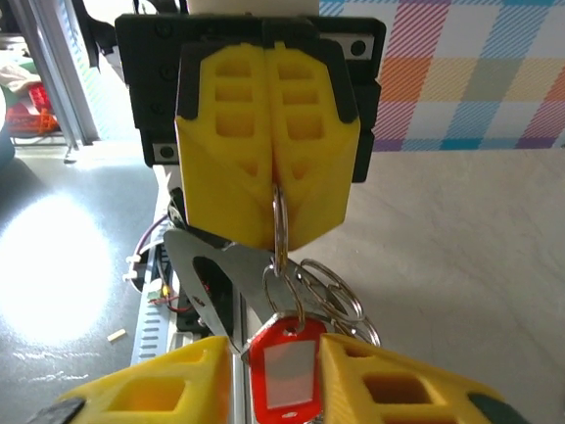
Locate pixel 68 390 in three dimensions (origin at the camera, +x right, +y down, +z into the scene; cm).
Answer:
(-23.4, 19.5, 40.8)

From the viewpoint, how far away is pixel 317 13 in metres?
0.156

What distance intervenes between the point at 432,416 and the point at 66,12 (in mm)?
714

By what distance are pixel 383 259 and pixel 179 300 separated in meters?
0.292

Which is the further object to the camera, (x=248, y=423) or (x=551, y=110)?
(x=551, y=110)

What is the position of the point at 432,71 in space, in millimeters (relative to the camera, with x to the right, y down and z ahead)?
(271, -254, 703)

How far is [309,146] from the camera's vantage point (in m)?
0.099

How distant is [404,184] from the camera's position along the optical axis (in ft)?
2.257

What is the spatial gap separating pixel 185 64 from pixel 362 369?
0.312 feet

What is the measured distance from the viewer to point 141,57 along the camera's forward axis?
5.36 inches

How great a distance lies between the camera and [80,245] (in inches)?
21.48

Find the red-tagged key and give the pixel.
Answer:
[288,371]

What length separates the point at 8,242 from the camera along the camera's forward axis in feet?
1.769

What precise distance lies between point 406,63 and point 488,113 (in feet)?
0.746

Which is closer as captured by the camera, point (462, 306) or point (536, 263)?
point (462, 306)

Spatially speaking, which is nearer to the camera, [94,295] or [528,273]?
[94,295]

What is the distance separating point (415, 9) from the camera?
0.619 metres

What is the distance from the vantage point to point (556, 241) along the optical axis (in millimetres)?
615
